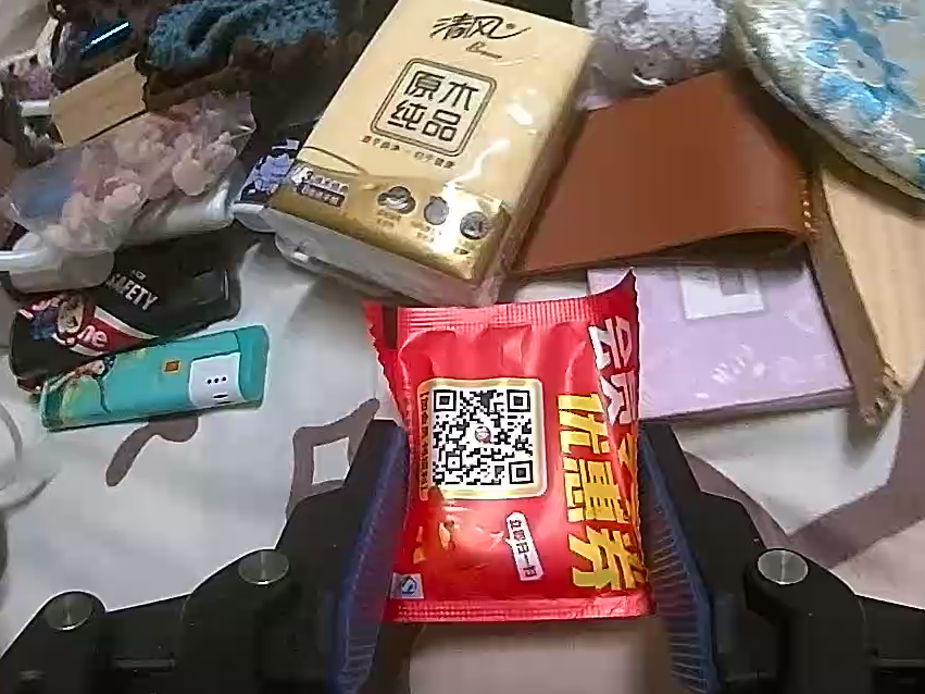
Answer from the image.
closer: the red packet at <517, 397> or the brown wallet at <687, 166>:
The red packet.
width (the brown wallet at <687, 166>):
2.3in.
